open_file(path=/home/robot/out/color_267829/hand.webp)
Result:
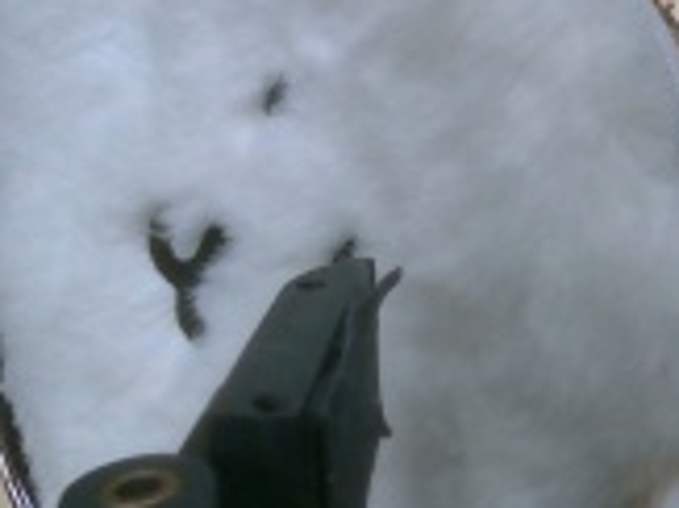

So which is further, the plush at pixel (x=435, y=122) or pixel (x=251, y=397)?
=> The plush at pixel (x=435, y=122).
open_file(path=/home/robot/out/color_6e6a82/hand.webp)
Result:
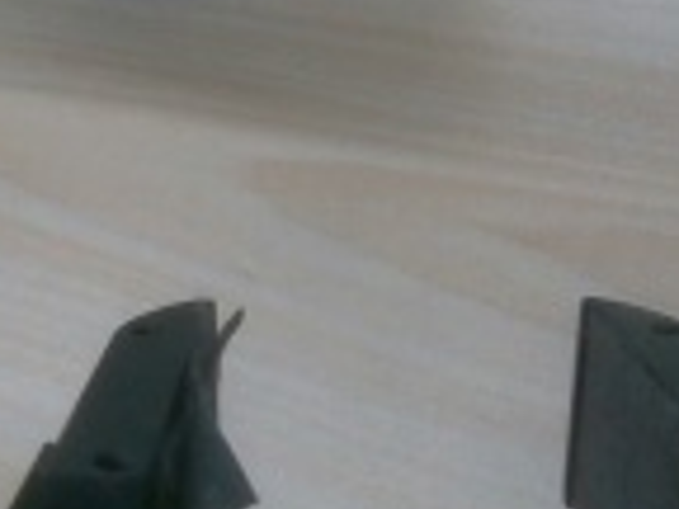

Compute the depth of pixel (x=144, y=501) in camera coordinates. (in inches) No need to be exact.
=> ~3 inches.
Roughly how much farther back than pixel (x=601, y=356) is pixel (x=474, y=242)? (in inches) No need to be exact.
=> ~3 inches.
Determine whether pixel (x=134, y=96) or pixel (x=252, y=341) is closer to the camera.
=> Pixel (x=252, y=341).
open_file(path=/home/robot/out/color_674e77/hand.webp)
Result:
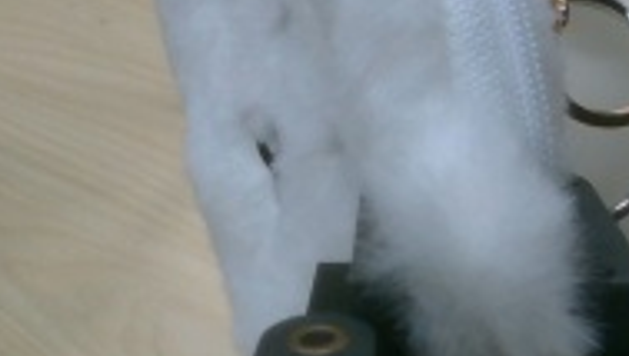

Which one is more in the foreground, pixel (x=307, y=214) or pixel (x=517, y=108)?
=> Pixel (x=517, y=108).
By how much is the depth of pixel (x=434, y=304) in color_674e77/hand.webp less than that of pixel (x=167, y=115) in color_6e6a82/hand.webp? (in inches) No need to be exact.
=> 5 inches.
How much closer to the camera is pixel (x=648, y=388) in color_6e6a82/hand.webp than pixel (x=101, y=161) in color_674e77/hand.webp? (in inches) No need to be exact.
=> 12 inches.
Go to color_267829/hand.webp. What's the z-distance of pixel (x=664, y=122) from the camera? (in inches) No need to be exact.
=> ~4 inches.
